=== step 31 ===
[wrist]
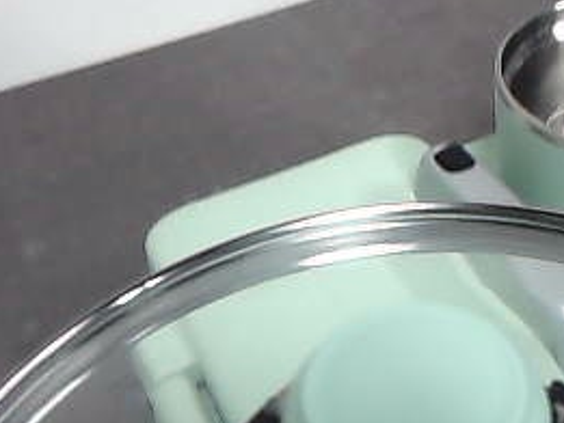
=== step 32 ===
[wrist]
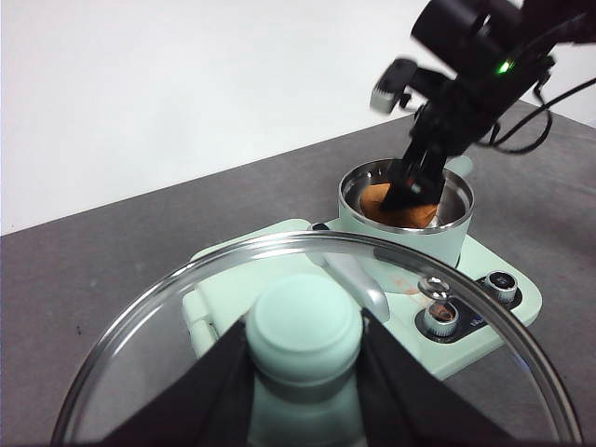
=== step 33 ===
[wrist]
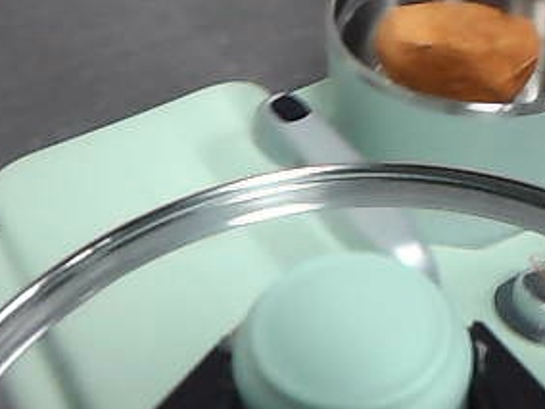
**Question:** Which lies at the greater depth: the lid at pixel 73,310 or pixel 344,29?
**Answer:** pixel 344,29

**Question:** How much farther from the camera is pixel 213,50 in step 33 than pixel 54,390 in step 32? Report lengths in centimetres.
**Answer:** 22 cm

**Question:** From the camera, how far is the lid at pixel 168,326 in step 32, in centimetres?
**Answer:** 17 cm

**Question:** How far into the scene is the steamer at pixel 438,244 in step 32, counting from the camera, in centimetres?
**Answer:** 45 cm

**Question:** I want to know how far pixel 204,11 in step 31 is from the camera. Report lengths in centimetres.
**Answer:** 83 cm

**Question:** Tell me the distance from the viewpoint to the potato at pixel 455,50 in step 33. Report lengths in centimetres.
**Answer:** 47 cm

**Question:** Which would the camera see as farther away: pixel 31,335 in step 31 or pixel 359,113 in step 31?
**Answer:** pixel 359,113 in step 31

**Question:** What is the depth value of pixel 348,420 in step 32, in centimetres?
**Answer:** 11 cm

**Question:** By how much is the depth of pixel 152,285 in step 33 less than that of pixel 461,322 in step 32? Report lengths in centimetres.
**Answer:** 25 cm

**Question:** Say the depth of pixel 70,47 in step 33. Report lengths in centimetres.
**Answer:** 70 cm

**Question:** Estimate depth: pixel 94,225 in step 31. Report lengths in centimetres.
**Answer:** 66 cm

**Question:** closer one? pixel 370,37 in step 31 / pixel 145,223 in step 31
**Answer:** pixel 145,223 in step 31

